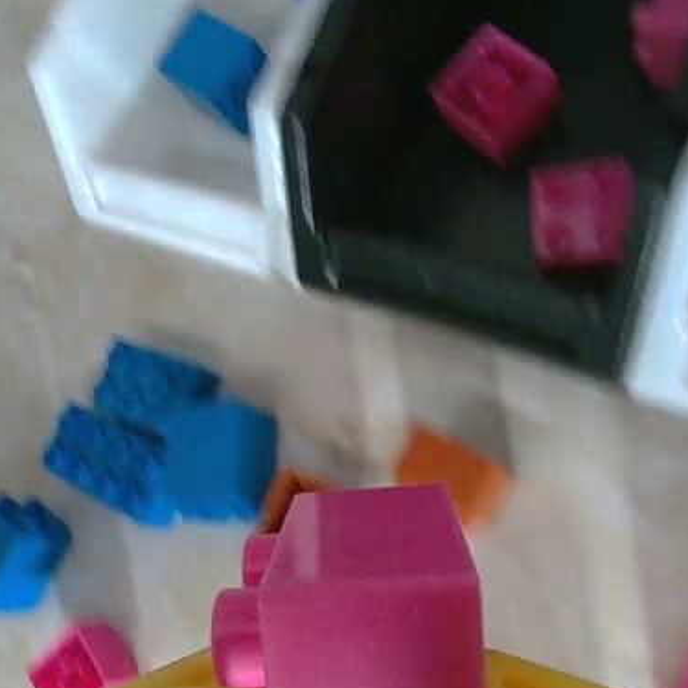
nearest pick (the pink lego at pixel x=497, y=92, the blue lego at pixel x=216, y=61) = the pink lego
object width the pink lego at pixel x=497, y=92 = 4 centimetres
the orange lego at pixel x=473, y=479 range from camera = 23 centimetres
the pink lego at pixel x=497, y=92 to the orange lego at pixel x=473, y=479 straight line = 14 centimetres
